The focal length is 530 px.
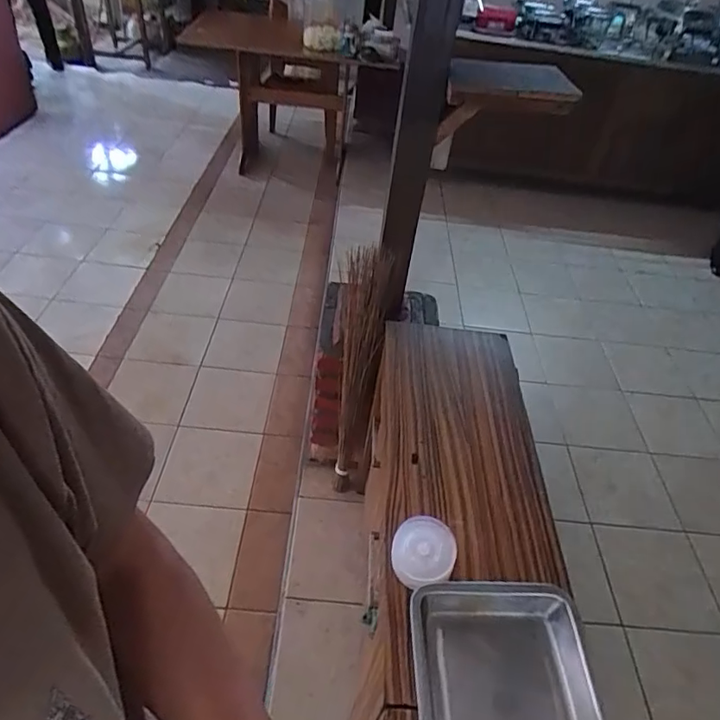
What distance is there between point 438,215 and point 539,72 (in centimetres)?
159.0

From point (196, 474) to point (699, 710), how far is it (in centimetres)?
156.0

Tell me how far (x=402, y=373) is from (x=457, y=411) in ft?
0.460

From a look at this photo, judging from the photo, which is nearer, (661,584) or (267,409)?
(661,584)

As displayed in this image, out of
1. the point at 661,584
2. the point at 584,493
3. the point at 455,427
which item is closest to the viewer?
the point at 455,427

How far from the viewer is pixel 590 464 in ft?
5.747

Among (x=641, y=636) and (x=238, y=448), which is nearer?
(x=641, y=636)

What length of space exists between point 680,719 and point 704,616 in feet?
0.954

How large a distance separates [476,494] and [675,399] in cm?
145.2

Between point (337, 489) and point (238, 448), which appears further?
point (238, 448)

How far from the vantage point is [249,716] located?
39.8cm

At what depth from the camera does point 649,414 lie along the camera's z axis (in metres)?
1.949

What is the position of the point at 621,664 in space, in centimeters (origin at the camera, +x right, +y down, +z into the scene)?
(65.0, 75.8, 131.4)

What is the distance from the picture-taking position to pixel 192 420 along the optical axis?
1.881 m

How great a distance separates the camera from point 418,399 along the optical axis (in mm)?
1082

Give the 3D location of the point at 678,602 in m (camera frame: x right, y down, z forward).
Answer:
(0.869, 0.659, 1.437)

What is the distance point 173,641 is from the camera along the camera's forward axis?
16.11 inches

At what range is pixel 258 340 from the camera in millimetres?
2156

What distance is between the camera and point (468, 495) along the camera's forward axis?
0.953 m

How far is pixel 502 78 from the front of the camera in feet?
3.404

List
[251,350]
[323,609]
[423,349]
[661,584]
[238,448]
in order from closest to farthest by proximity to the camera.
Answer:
[423,349] < [323,609] < [661,584] < [238,448] < [251,350]

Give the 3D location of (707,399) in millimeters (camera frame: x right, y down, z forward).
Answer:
(1344, 152, 2041)

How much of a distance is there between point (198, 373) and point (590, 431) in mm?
1489
